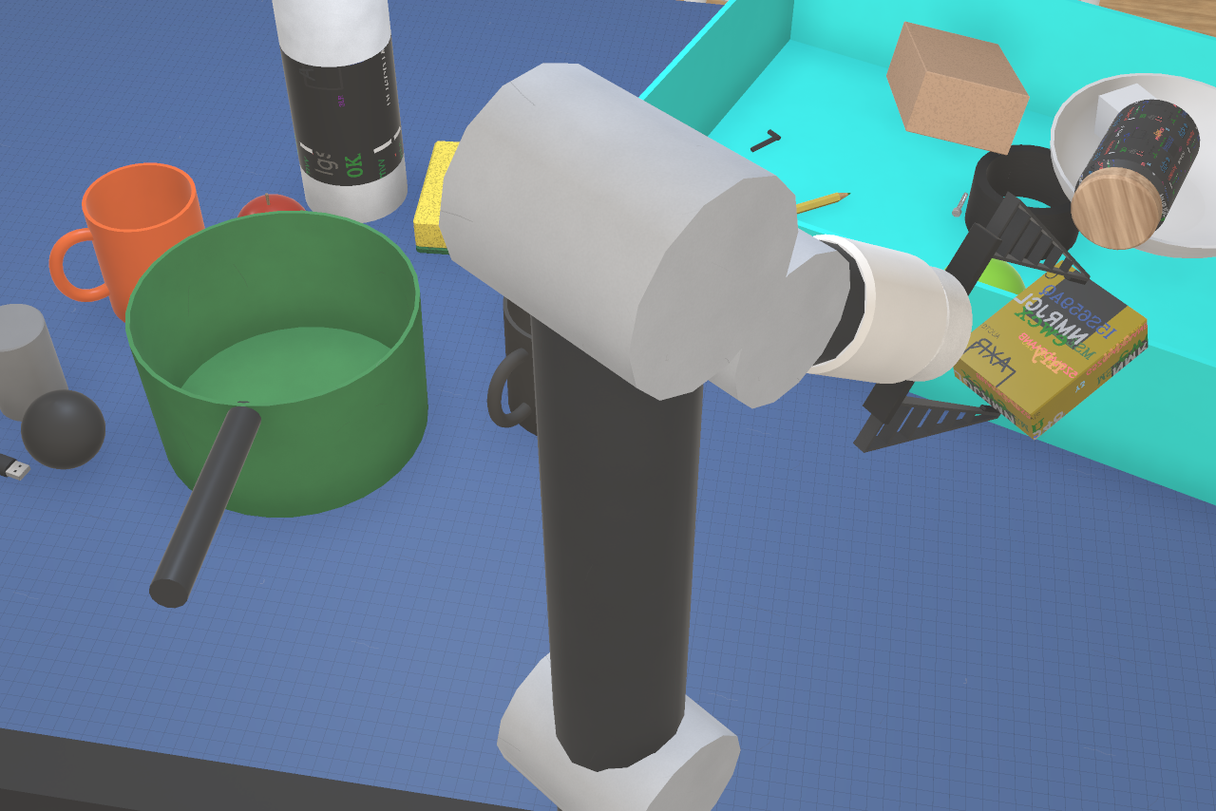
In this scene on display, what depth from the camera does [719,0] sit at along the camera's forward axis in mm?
2684

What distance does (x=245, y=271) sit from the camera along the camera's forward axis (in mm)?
1143

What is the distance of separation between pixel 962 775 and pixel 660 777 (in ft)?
1.01

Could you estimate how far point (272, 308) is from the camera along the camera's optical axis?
117.6 centimetres

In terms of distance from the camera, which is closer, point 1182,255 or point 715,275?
point 715,275

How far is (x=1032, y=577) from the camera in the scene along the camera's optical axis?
3.392 ft

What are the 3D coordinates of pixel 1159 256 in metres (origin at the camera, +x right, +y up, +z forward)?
(0.456, 0.123, 1.264)

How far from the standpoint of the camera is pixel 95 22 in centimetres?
150.2

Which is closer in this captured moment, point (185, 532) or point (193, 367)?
point (185, 532)

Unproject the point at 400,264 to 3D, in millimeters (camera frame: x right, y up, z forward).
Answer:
(-149, 101, 1094)

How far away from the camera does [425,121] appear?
4.569ft

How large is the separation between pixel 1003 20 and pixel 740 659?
68.6cm

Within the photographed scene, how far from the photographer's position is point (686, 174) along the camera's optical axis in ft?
1.52

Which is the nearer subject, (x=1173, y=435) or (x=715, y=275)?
(x=715, y=275)

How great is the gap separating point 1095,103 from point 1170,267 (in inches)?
5.87

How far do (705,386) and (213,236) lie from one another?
38.0cm

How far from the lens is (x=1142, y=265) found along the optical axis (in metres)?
1.26
